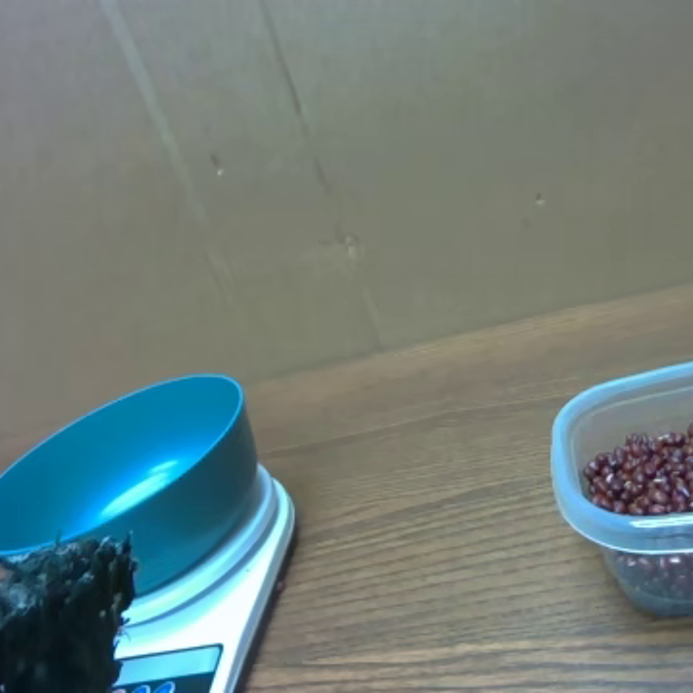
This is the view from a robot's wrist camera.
> Should the TCP slide left or right to align with the white scale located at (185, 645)?
Left
> Which side of the fingers is the blue bowl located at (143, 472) on, and how far over? Spell it out.
Left two hundred fourteen millimetres
> how far do I still have to push forward to be even with the blue bowl
Spell it out.
Two hundred ninety-eight millimetres
> distance camera the white scale
Spell it out.
Three hundred twenty-eight millimetres
